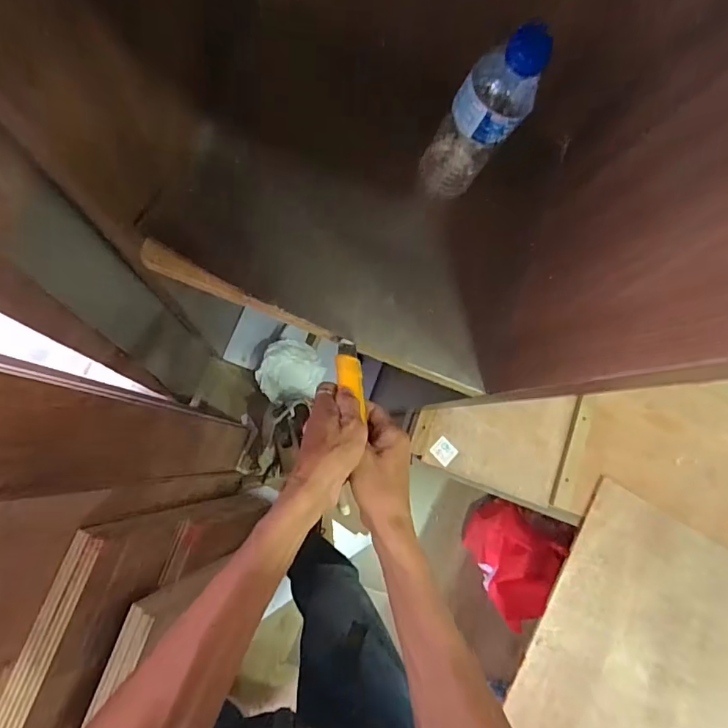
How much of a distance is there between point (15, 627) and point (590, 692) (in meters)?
1.045

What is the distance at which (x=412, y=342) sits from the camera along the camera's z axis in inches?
21.51

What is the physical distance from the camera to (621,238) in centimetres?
39.6

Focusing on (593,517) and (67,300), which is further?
(593,517)

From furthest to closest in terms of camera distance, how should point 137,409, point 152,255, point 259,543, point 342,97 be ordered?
point 137,409, point 342,97, point 152,255, point 259,543

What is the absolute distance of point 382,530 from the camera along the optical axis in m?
0.430

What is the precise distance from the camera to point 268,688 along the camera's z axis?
4.203 feet

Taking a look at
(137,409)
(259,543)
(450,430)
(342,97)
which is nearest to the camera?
(259,543)

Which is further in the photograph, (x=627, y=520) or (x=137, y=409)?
(x=627, y=520)

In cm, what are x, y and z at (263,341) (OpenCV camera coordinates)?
(-27.0, -6.0, 131.1)

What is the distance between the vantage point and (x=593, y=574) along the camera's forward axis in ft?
3.325

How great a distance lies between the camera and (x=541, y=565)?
1271 mm

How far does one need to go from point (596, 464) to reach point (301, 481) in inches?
33.67

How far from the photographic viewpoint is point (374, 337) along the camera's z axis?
0.542m

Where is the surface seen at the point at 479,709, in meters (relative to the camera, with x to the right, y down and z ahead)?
(0.088, 0.263, 0.370)

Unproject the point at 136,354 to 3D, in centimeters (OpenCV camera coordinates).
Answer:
(-35.5, -1.5, 75.7)

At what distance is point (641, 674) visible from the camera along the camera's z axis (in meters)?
1.025

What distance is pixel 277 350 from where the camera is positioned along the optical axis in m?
1.292

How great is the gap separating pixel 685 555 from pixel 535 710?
0.456m

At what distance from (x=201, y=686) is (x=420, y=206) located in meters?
0.517

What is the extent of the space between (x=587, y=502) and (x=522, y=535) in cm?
31.6

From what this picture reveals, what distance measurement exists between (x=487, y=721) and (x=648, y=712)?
0.955 meters

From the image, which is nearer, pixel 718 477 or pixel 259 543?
pixel 259 543
